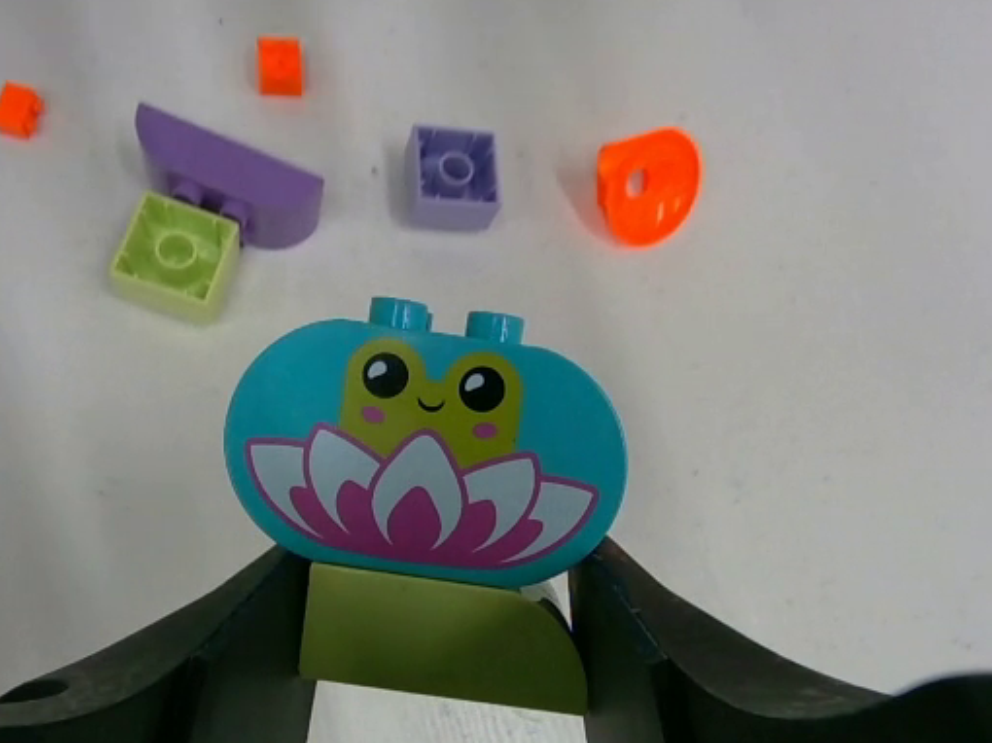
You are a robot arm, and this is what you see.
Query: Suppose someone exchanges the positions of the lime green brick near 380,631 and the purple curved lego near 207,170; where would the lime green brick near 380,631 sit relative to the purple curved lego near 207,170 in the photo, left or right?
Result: Left.
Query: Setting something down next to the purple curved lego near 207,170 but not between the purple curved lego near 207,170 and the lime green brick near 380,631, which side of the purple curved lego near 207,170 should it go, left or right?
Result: Left.
